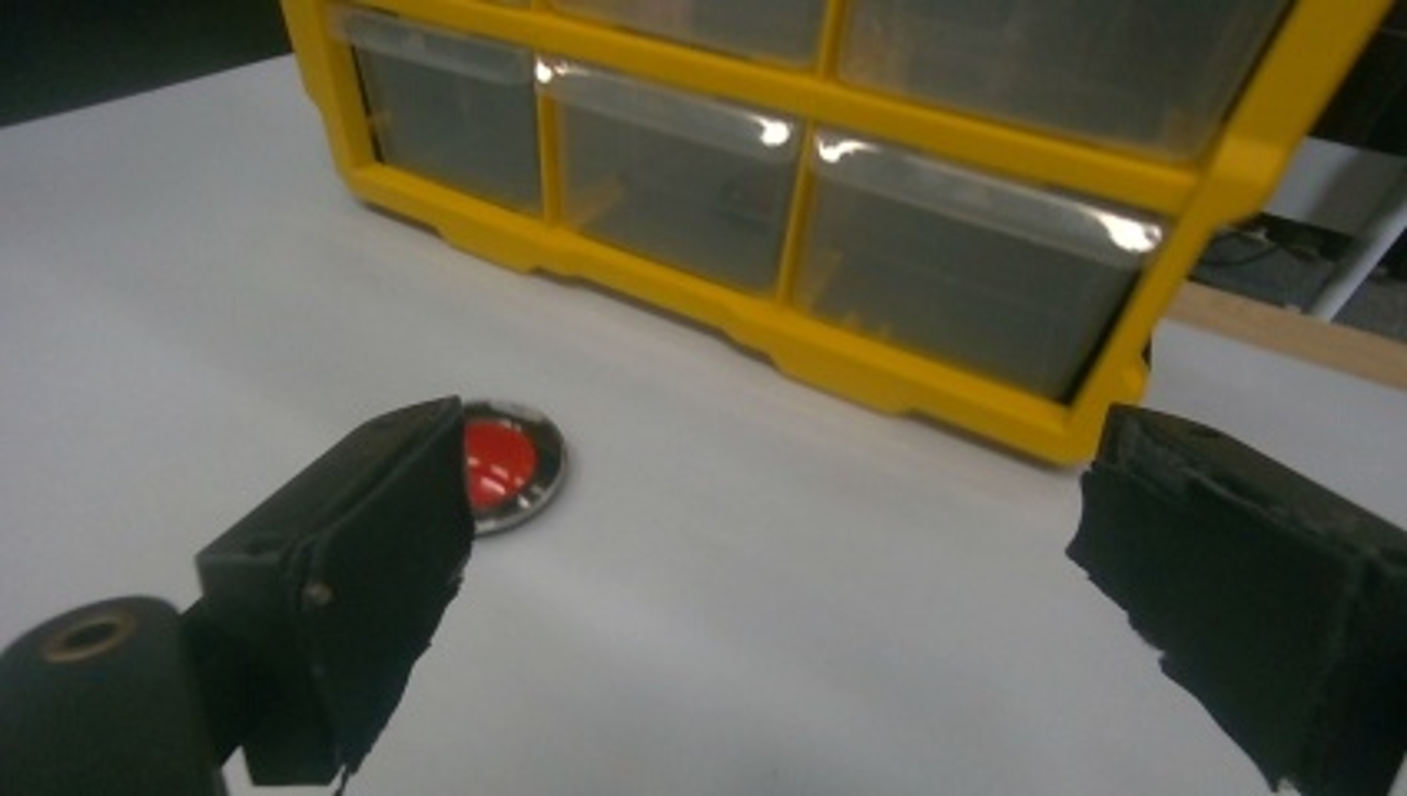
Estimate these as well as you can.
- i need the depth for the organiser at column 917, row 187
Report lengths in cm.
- 24.3 cm
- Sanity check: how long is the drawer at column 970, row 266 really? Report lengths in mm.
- 111 mm
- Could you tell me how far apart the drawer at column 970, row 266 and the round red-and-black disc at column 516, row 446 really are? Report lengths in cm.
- 17.7 cm
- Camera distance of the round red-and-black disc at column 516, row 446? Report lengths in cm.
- 26.1 cm
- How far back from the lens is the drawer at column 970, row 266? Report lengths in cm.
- 26.1 cm
